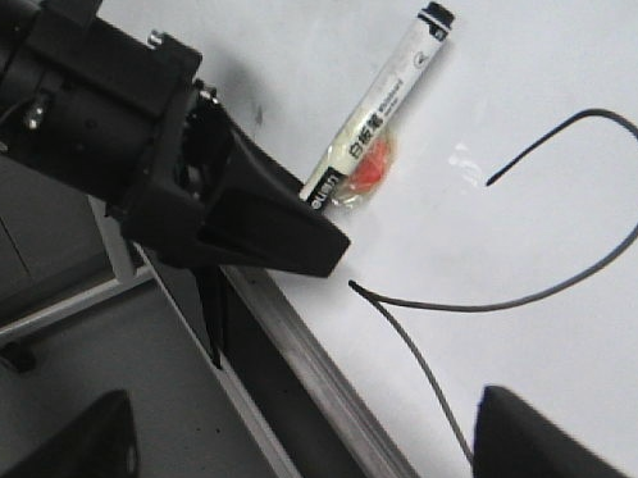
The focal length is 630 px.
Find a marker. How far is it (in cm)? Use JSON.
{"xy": [419, 45], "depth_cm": 26.4}
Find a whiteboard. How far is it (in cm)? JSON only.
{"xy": [613, 356], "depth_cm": 22.5}
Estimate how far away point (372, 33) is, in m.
0.30
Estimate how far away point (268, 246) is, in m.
0.25
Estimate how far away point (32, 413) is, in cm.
122.3
